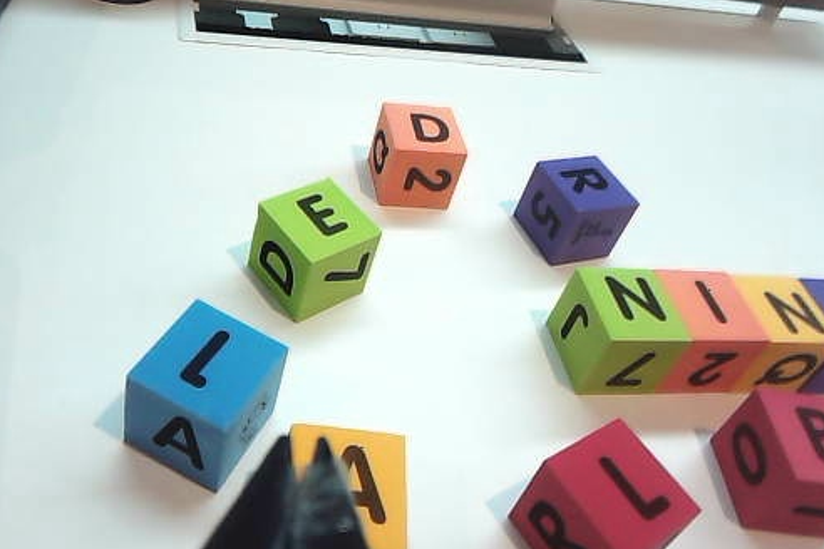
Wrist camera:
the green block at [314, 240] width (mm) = 70
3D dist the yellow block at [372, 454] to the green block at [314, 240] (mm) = 123
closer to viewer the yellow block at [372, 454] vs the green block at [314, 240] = yellow block
